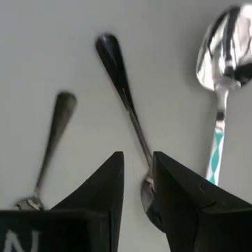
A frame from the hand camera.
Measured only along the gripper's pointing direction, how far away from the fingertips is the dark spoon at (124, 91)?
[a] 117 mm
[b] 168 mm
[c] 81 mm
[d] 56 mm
c
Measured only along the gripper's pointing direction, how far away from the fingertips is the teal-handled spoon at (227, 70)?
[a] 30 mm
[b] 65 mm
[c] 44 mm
b
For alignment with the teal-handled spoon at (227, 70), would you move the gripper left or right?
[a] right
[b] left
a
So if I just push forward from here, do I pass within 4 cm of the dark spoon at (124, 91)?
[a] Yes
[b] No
a
